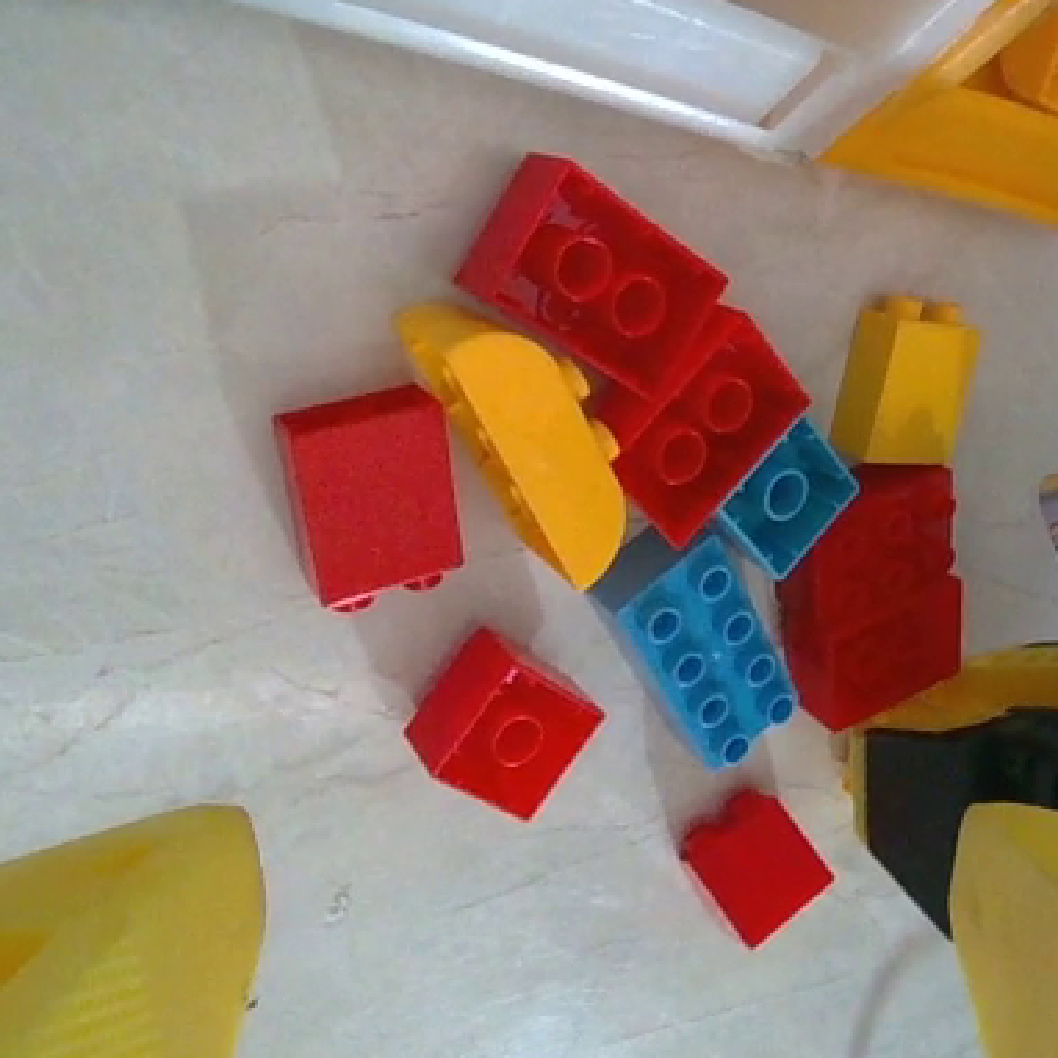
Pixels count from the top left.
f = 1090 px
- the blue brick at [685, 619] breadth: 3.2 cm
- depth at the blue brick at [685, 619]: 26.6 cm
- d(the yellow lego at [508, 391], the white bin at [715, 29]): 7.7 cm
